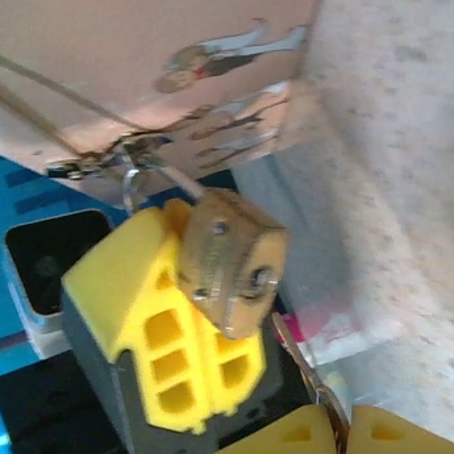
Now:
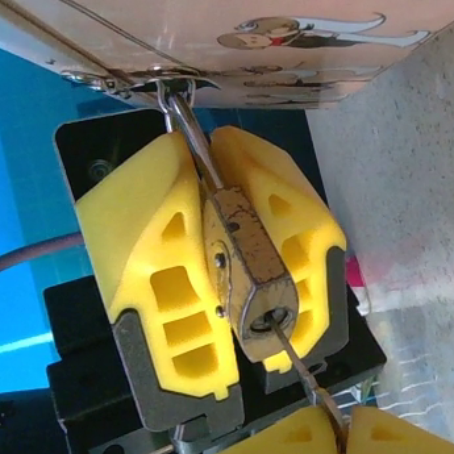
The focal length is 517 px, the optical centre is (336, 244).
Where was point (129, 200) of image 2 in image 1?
moved
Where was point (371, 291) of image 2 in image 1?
[313, 345]
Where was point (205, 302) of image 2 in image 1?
moved
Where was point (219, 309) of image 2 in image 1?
moved
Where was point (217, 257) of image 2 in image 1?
moved
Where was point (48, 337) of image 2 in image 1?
[3, 440]
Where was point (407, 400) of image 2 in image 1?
hidden
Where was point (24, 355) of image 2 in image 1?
out of view
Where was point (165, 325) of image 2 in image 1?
moved
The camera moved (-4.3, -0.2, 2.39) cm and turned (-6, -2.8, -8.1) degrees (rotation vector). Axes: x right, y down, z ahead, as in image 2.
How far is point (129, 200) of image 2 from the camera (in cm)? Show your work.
In image 1: it moved, so can't triangulate
Depth ≈ 11.1 cm
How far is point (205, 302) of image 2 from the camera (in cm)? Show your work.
In image 1: it moved, so can't triangulate
Depth ≈ 11.8 cm
